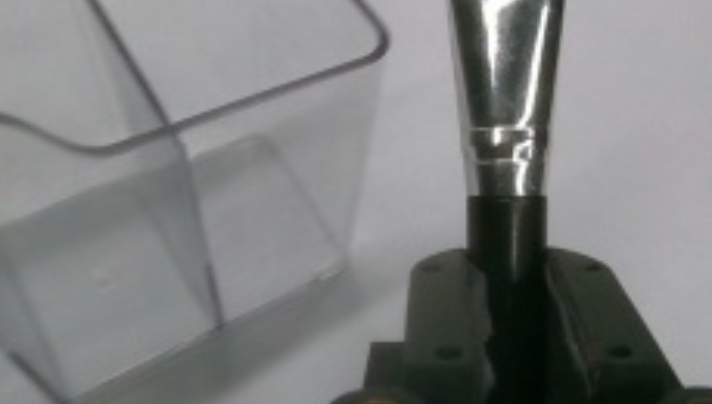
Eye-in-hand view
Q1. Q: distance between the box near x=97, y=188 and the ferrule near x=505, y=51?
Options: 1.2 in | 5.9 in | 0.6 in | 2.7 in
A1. 2.7 in

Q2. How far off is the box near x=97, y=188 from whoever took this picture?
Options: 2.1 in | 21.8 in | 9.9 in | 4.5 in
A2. 4.5 in

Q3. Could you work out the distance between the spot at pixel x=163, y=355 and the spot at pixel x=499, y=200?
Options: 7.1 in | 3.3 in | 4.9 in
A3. 4.9 in

